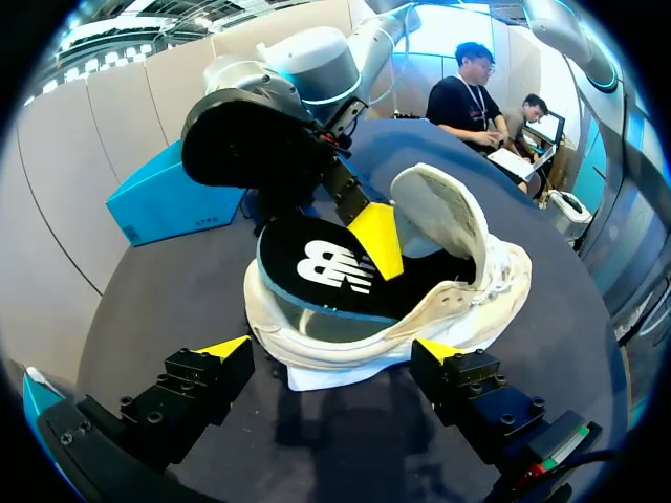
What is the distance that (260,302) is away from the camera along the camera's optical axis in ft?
0.386

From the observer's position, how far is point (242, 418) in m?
0.155

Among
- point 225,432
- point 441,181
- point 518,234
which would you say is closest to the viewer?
point 441,181

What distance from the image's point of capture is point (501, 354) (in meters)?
0.165

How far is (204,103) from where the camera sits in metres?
0.092

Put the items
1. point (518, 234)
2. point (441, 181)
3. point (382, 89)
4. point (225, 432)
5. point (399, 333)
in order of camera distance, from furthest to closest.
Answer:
point (382, 89) → point (518, 234) → point (225, 432) → point (399, 333) → point (441, 181)

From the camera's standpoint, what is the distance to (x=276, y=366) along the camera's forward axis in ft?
0.636

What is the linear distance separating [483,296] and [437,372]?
82 millimetres

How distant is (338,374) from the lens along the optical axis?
0.537ft

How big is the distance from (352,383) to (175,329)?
23.0cm

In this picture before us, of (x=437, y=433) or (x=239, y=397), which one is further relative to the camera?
(x=239, y=397)

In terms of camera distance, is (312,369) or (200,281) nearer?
(312,369)

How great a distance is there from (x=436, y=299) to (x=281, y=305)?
88 mm

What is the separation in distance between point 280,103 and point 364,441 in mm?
273

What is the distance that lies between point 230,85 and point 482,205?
0.424m

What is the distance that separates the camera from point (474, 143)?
92.5 centimetres

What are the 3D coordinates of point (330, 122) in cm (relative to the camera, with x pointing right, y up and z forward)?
(-0.1, 8.7, 12.5)

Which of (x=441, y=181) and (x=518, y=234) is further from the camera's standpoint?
(x=518, y=234)

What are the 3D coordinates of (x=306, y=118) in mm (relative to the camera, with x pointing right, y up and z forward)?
(-19, 98, 135)

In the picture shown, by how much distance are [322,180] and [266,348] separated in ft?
0.389

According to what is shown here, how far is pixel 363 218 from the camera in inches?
4.60

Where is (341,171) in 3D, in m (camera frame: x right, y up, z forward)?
(0.005, 0.052, 0.129)

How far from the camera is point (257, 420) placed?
154 millimetres
